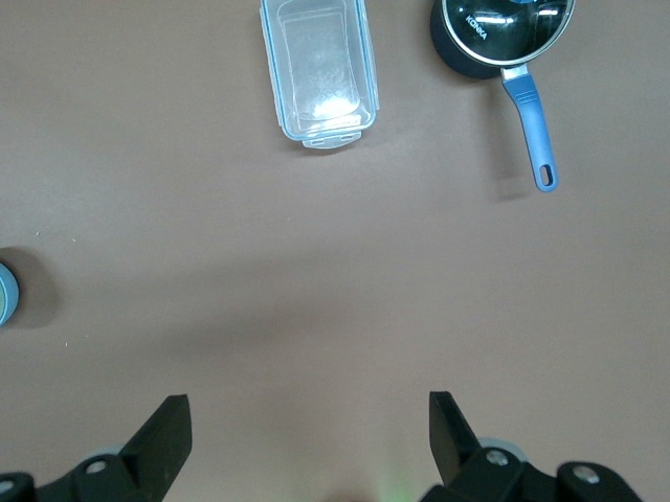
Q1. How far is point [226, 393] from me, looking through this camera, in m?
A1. Roughly 0.684 m

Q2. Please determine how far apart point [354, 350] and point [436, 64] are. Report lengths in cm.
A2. Roughly 47.1 cm

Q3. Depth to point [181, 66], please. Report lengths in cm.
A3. Roughly 61.2 cm

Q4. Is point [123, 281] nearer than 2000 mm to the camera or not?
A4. Yes

